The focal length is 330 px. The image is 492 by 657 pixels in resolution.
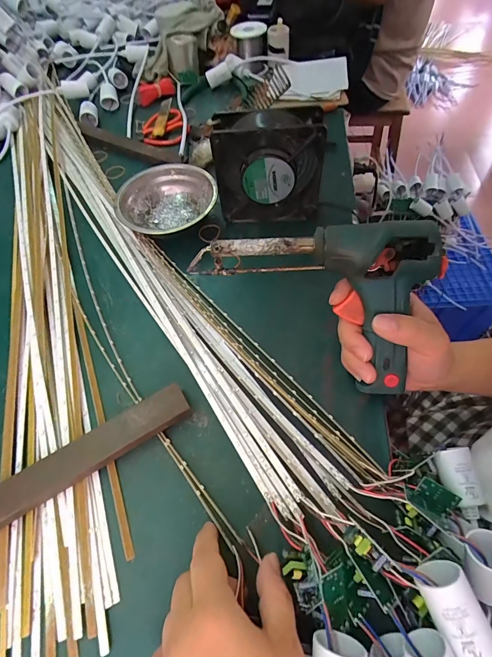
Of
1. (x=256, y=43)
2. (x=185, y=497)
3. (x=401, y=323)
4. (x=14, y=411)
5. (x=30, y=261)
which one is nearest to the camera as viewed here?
(x=401, y=323)

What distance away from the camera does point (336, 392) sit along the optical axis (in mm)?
313

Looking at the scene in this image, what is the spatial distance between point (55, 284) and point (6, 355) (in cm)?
9.5

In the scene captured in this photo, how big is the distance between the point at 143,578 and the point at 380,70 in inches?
46.84

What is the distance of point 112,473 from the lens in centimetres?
28.4

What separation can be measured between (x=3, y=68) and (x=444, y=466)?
921mm

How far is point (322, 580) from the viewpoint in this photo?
207 millimetres

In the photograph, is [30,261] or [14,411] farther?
[30,261]

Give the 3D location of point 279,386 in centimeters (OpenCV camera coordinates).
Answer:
(3.1, 5.4, 30.4)

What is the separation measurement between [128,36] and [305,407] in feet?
2.86

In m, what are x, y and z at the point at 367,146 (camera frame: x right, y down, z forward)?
(0.576, -0.860, 1.541)

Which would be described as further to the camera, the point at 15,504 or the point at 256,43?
the point at 256,43

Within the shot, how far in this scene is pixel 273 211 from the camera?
0.42 meters

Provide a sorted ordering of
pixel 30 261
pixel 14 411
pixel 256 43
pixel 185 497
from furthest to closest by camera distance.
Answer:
pixel 256 43 > pixel 30 261 > pixel 14 411 > pixel 185 497

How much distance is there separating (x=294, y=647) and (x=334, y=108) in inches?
26.54

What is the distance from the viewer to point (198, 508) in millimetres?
271

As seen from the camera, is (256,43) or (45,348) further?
(256,43)

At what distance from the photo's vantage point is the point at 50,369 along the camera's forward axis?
33.1 centimetres

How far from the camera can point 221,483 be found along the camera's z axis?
27.7cm

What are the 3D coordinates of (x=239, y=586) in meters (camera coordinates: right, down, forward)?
(-0.005, 0.182, 0.230)

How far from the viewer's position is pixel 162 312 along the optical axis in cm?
35.2

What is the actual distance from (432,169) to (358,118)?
37.7 cm

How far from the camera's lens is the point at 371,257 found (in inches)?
9.56
